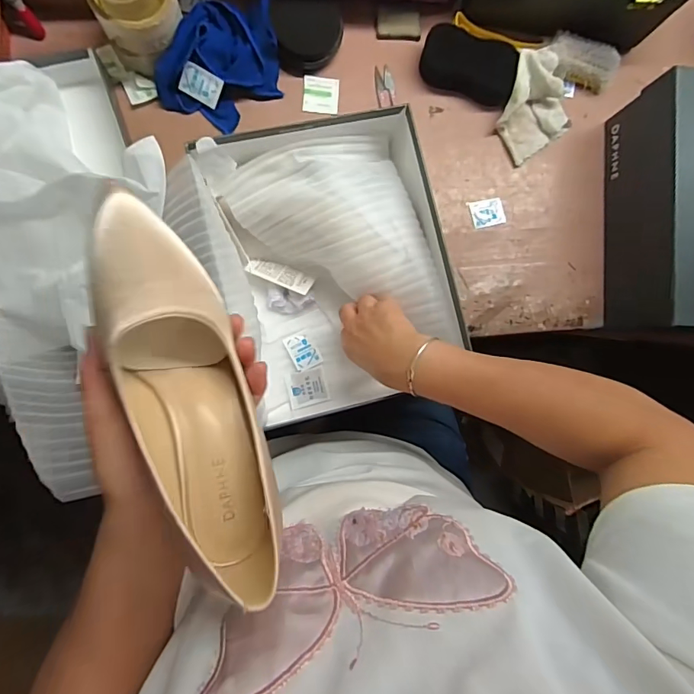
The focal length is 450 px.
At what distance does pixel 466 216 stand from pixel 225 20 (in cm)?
37.0

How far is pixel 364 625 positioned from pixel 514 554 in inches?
4.17

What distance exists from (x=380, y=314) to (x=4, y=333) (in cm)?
38.6

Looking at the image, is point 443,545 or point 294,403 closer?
point 443,545

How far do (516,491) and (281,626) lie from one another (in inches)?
43.69

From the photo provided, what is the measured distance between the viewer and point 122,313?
0.795 ft

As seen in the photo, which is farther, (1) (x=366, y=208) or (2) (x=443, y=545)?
(1) (x=366, y=208)

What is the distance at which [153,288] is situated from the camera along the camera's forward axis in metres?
0.249

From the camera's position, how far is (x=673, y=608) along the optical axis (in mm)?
228

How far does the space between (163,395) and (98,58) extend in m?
0.457

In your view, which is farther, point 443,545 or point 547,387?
point 547,387

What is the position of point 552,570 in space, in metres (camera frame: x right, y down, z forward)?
(0.123, 0.134, 0.267)

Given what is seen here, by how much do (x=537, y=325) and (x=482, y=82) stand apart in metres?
0.325

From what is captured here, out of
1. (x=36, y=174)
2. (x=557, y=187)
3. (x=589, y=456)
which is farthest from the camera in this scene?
(x=557, y=187)

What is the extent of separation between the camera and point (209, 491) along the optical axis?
0.272 m

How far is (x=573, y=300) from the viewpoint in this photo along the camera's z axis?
60.8 centimetres

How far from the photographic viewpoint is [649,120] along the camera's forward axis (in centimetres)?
55.1

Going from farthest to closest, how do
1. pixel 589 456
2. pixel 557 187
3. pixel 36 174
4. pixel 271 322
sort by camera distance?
pixel 557 187 → pixel 271 322 → pixel 36 174 → pixel 589 456

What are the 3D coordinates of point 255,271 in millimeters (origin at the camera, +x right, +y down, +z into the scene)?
(-108, -90, 527)

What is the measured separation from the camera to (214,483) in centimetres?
27.3

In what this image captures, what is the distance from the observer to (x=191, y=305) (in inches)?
10.34

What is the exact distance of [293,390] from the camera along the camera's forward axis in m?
0.546

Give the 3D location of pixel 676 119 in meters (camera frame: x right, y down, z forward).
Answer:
(0.375, -0.259, 0.509)
